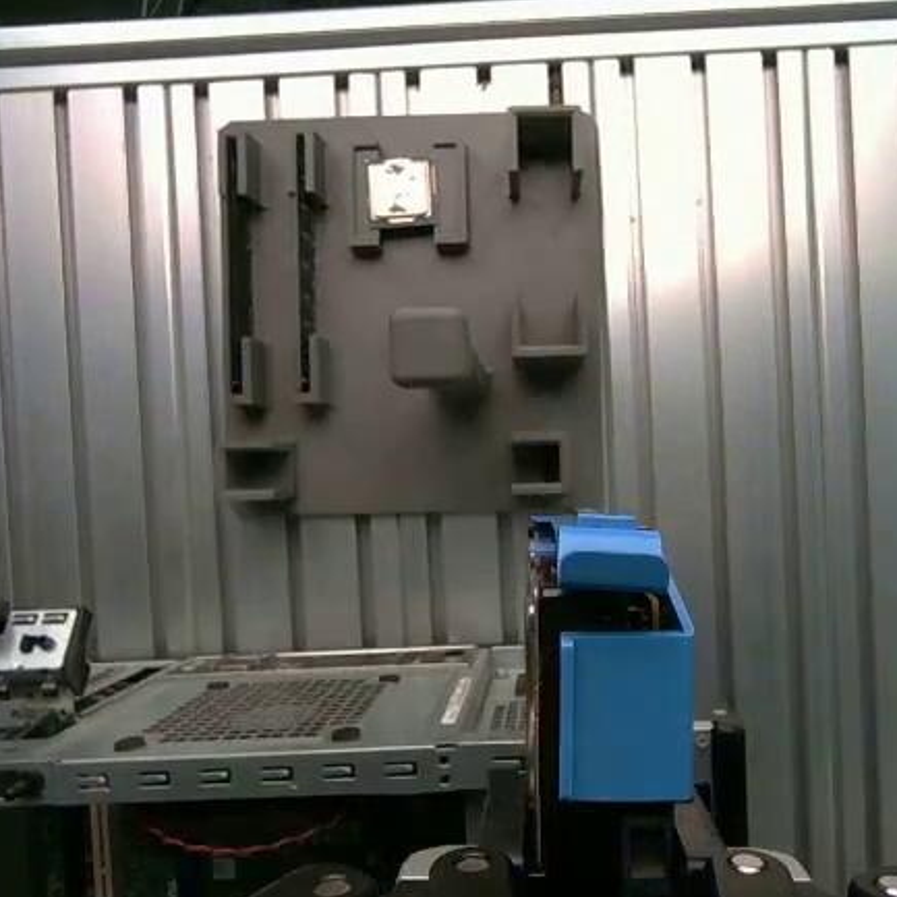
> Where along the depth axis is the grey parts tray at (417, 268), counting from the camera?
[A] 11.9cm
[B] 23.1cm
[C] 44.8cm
C
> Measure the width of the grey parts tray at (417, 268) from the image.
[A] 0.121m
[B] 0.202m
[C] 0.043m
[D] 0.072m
B
